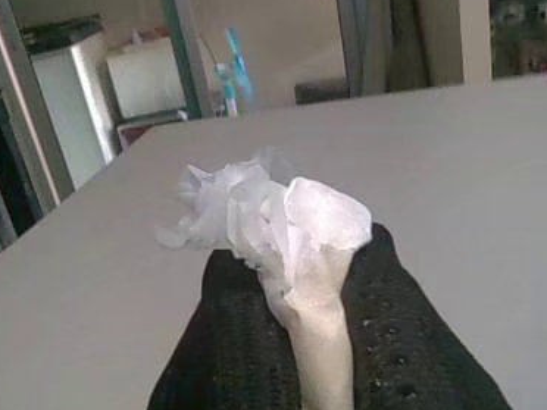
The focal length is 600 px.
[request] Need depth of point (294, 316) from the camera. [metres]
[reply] Roughly 0.069 metres.
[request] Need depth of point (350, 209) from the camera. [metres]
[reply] Roughly 0.085 metres.
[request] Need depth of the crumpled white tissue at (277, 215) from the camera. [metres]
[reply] Roughly 0.081 metres.
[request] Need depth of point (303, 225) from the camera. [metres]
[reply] Roughly 0.080 metres.
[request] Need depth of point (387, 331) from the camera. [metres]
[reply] Roughly 0.065 metres.
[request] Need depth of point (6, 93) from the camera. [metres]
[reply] Roughly 1.502 metres.
